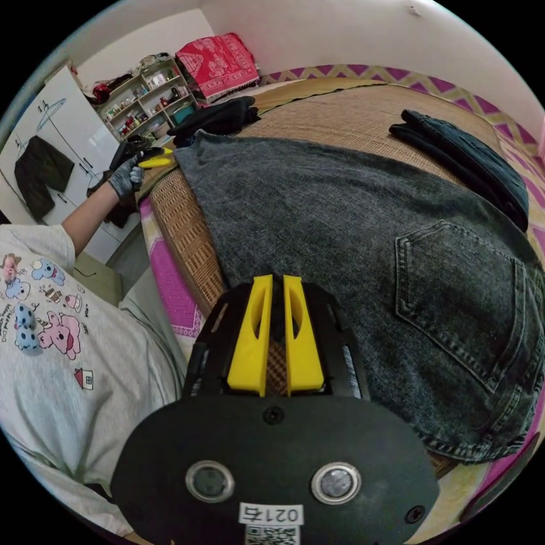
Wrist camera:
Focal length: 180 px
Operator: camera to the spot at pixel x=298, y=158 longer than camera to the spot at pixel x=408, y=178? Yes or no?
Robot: Yes
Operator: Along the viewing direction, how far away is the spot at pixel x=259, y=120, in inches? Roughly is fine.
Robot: About 21 inches
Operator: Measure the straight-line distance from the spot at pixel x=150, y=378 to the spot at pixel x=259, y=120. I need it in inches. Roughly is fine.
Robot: About 34 inches
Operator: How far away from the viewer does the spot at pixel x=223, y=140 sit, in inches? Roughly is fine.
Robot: About 19 inches
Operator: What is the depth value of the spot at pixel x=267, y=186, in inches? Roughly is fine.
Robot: About 11 inches
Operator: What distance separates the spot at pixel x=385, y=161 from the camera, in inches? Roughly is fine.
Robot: About 9 inches
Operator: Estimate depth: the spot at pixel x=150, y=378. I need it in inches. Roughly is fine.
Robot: About 11 inches
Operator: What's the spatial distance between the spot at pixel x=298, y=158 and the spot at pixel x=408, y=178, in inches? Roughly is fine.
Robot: About 8 inches
